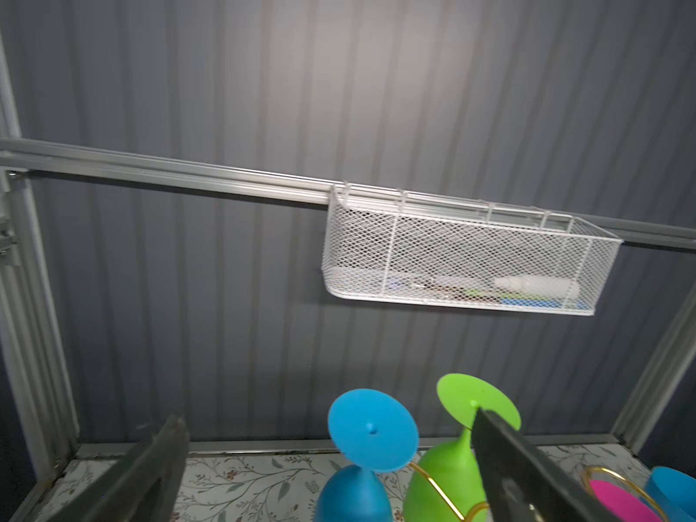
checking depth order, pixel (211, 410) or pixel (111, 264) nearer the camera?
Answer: Pixel (111, 264), by the look of it.
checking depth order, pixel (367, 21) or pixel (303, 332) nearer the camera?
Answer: Pixel (367, 21), by the look of it.
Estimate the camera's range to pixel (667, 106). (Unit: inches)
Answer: Depth: 19.4 inches.
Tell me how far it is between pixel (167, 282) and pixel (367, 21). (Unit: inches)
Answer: Somewhere around 17.8 inches.
